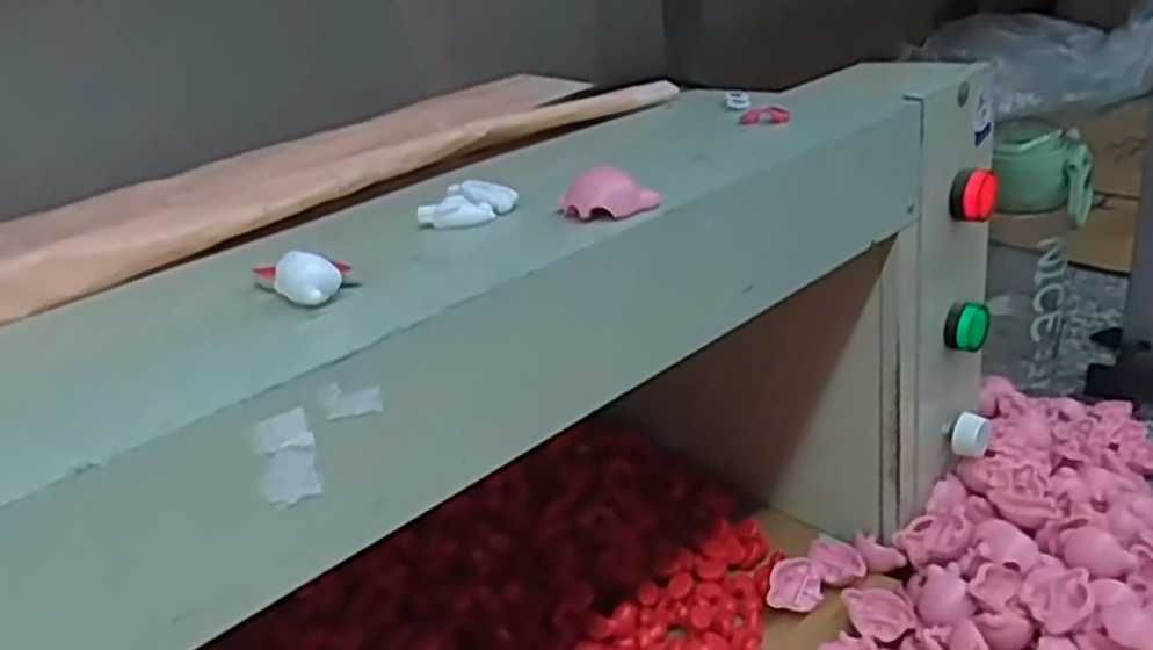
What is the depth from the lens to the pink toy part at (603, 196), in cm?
33.5
